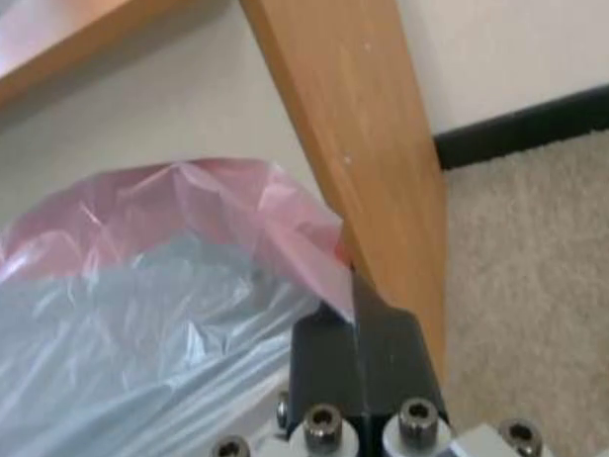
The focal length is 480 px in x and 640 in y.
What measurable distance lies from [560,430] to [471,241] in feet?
0.815

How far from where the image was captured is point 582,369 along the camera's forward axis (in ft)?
1.722

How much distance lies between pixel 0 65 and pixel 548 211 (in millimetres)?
651

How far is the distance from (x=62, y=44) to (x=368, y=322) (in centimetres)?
29.1

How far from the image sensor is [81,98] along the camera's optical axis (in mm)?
374

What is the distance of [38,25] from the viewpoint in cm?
41.5

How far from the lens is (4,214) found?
48.0cm

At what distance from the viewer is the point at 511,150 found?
76.0cm

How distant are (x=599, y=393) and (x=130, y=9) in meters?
0.522

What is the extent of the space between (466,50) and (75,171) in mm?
522

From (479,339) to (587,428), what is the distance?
0.145 meters

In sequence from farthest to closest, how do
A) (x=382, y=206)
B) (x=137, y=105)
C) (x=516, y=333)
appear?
(x=516, y=333)
(x=382, y=206)
(x=137, y=105)

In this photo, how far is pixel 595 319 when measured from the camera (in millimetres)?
552

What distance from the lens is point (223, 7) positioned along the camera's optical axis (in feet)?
0.978

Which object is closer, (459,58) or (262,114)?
(262,114)

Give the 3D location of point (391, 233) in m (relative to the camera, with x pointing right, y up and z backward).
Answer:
(0.084, -0.004, -0.465)

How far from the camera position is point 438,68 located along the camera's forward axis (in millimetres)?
706

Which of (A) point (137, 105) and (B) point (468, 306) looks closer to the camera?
(A) point (137, 105)

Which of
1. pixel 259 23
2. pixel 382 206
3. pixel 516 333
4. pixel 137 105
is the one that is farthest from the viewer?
pixel 516 333

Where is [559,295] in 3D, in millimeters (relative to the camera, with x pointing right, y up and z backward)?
(316, -62, -589)

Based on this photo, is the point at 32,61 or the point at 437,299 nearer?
the point at 32,61

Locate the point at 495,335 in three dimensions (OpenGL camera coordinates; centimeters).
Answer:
(23.8, -10.0, -59.2)

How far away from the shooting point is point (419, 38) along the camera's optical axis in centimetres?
68.3
